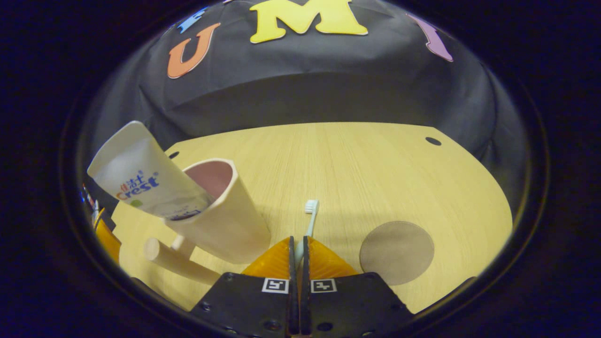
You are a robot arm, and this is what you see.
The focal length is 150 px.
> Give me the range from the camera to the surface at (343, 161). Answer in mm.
Around 258 mm
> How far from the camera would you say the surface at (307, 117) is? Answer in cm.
Around 42.3 cm
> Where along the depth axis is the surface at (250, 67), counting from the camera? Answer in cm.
Around 30.1 cm
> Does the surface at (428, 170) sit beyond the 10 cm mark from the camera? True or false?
True
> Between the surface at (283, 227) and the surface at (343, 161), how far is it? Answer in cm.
Around 16.6 cm
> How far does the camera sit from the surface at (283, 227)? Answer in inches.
Around 6.3 in
